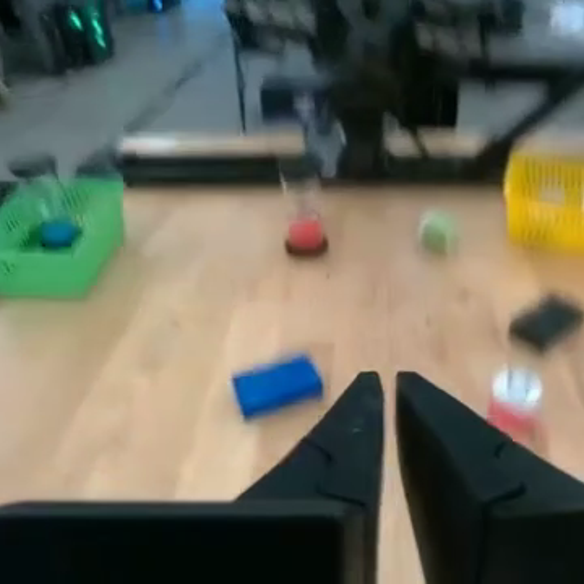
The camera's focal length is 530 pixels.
quick check: the blue block seen at 278,383 left or right of the tool tip
Left.
How far past the fingertips, in the pointing direction, is the blue block seen at 278,383 in centimetres?
About 24.6 cm.
